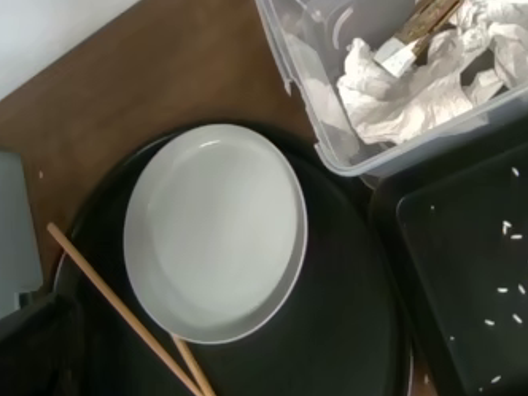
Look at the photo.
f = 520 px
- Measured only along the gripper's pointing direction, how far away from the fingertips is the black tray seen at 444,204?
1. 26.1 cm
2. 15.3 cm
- 1
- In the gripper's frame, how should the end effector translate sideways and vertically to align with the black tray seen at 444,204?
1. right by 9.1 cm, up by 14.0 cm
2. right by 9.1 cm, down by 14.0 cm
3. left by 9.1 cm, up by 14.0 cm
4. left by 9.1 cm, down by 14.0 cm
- 2
